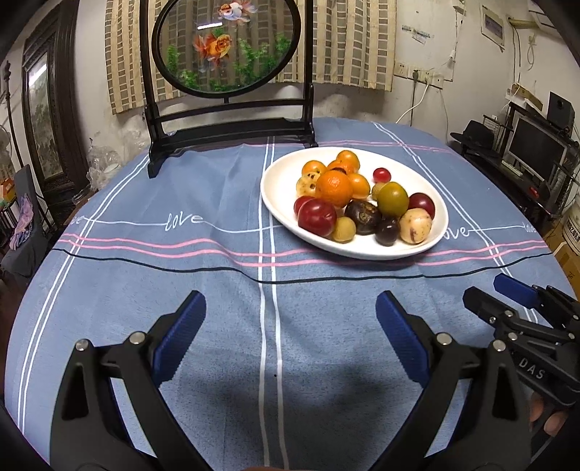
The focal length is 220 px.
Seen from the camera, of the cherry tomato at <381, 174> and the blue cloth at <181, 253> the further one is the cherry tomato.
The distance between the lens and the green-yellow fruit at <393, 198> is 22.3 centimetres.
The estimated distance from the black-framed round goldfish screen at <227, 47> to the surface at <244, 204> is 32.6 centimetres.
Going straight from the tan speckled fruit at <415, 225> to the cherry tomato at <381, 174> covers 12.7 centimetres.
